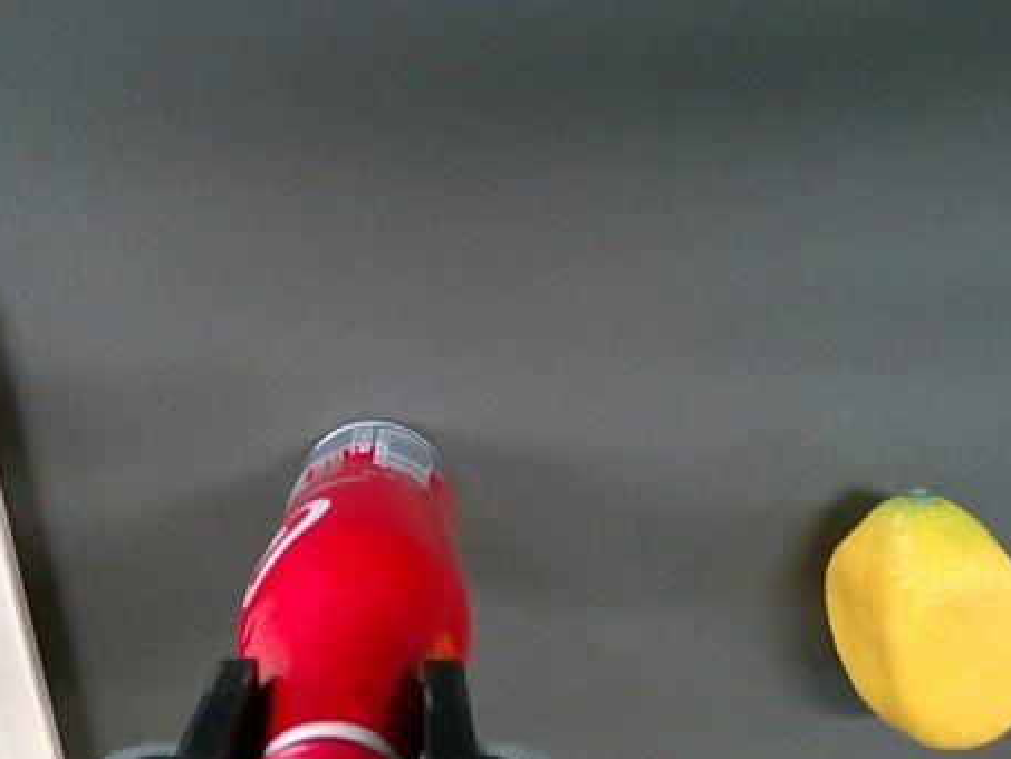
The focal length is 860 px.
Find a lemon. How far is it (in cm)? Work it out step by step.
Pixel: (925, 594)
Endpoints: (876, 508), (991, 739)
Size in the image = √((991 − 876)² + (739 − 508)²) = 258 px
Physical size ≈ 7.5 cm
Distance = focal length × physical size ÷ size in the image = 860 × 7.5 ÷ 258 = 25.0 cm
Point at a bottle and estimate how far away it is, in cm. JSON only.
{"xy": [355, 599], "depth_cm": 15.9}
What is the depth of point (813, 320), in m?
0.28
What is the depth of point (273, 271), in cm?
28.2
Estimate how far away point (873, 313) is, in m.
0.28
